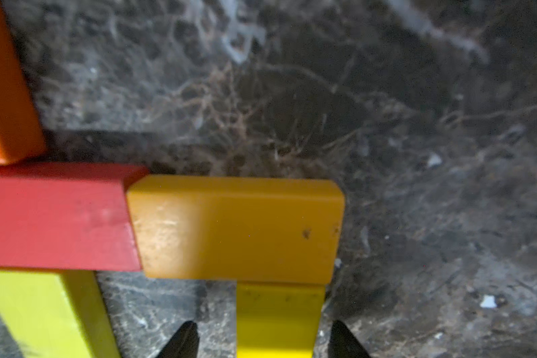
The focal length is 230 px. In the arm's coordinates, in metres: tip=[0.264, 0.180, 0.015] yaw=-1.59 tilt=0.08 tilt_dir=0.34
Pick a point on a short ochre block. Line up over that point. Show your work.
Short ochre block: pixel (238, 228)
Where the gripper would land: (262, 329)
Gap right in the picture ≈ -0.007 m
Gap up in the picture ≈ 0.050 m
Picture right, in the arm's axes = (cos(yaw), sin(yaw)) = (cos(-1.59), sin(-1.59)) = (-0.019, -1.000)
Picture up, in the arm's axes = (-sin(yaw), cos(yaw)) = (1.000, -0.019)
Move = gap right × picture right + gap up × picture up = -0.007 × (-0.019, -1.000) + 0.050 × (1.000, -0.019) = (0.050, 0.006) m
Target = tip + move = (0.264, 0.180) + (0.050, 0.006) = (0.314, 0.186) m
Distance to move = √(0.050² + 0.006²) = 0.050 m
Lined up before moving (within 0.02 m)? 0.050 ≥ 0.02, so no
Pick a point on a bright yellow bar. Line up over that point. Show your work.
Bright yellow bar: pixel (276, 340)
Where the gripper would land: (262, 329)
Gap right in the picture ≈ 0.006 m
Gap up in the picture ≈ 0.007 m (measured in the arm's xy plane; from this camera angle, the point appears below the landing spot)
Picture right, in the arm's axes = (cos(yaw), sin(yaw)) = (cos(-1.59), sin(-1.59)) = (-0.019, -1.000)
Picture up, in the arm's axes = (-sin(yaw), cos(yaw)) = (1.000, -0.019)
Move = gap right × picture right + gap up × picture up = 0.006 × (-0.019, -1.000) + 0.007 × (1.000, -0.019) = (0.007, -0.006) m
Target = tip + move = (0.264, 0.180) + (0.007, -0.006) = (0.271, 0.174) m
Distance to move = √(0.007² + (-0.006)²) = 0.009 m
Lined up before moving (within 0.02 m)? 0.009 < 0.02, so yes
